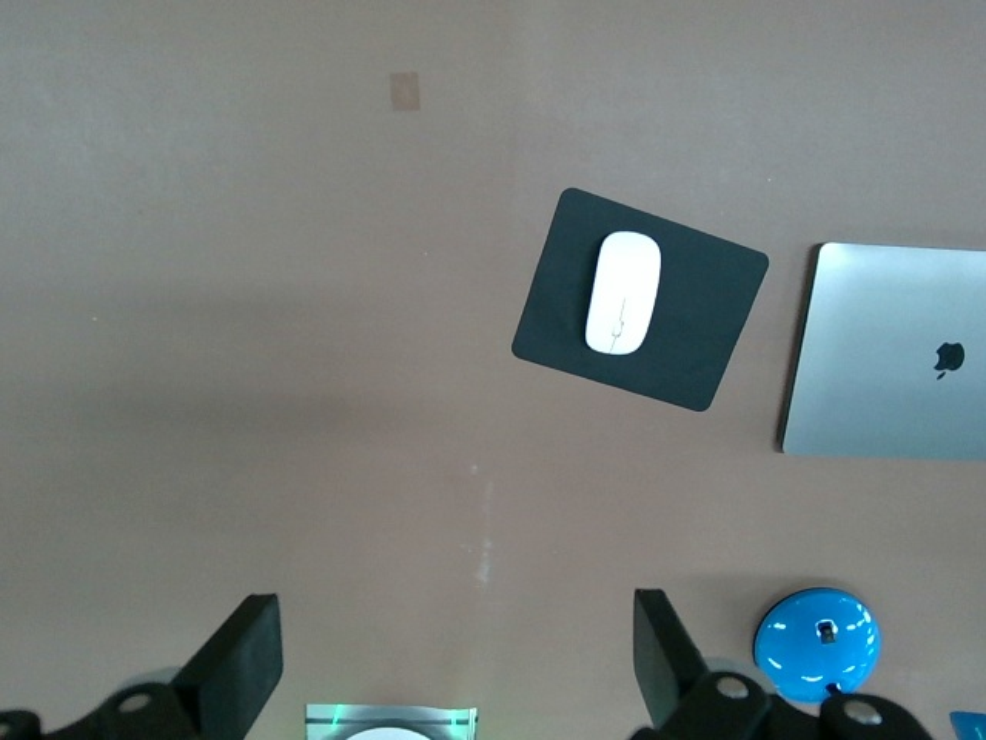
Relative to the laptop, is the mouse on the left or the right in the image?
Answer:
left
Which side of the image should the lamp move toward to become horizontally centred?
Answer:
left
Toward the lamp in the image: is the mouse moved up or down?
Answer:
down
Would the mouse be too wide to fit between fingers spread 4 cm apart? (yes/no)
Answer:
yes
